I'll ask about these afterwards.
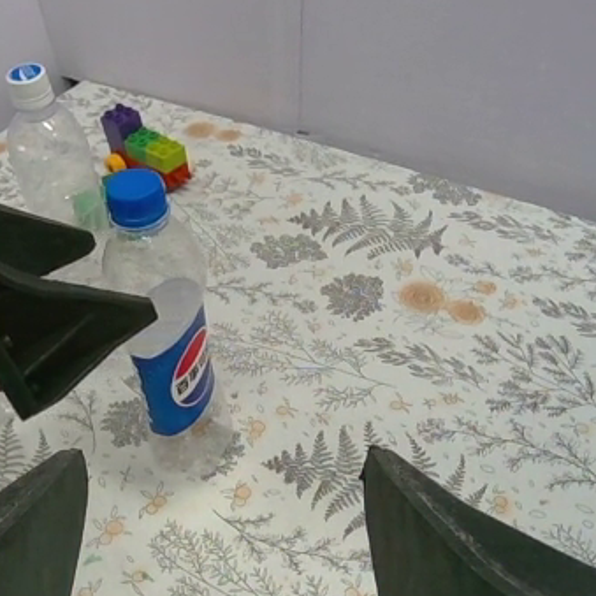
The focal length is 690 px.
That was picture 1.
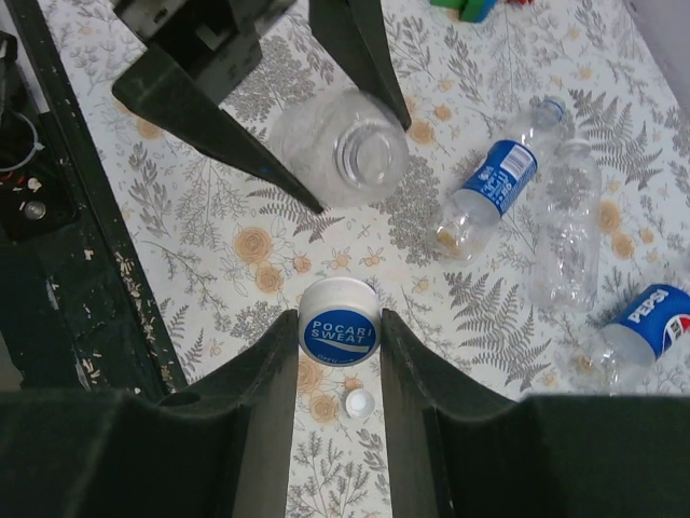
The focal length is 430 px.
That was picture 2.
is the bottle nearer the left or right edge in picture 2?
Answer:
right
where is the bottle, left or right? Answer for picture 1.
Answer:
left
